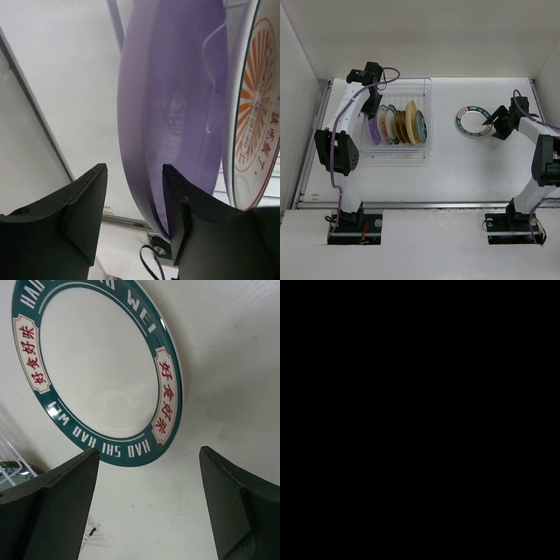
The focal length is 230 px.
far object the teal-rimmed plate near [103, 367] vs the point at [252, 414] ... teal-rimmed plate near [103, 367]
the point at [130, 430] z distance from camera (m) ... 0.211
the point at [219, 433] range from camera (m) ... 0.166
the point at [270, 356] compared to the point at [167, 365], nearer ... point at [270, 356]
